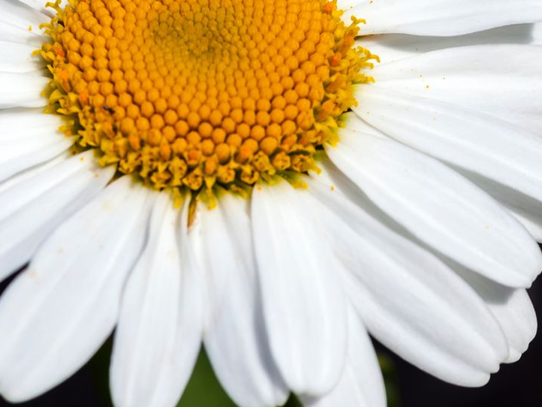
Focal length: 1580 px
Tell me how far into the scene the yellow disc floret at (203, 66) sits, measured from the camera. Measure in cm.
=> 13.0 centimetres
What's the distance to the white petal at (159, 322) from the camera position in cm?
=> 11.6 centimetres
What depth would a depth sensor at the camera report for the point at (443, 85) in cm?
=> 13.0 centimetres
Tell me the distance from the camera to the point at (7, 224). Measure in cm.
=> 12.0 centimetres
